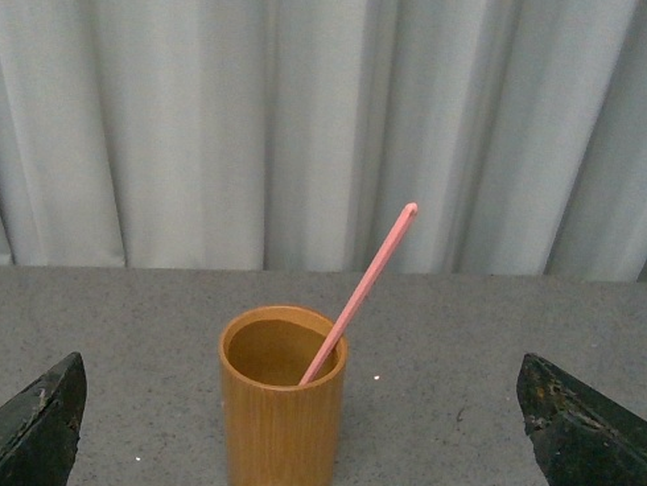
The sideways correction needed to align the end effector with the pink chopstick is 3.1 inches right.
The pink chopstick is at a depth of 11.3 inches.
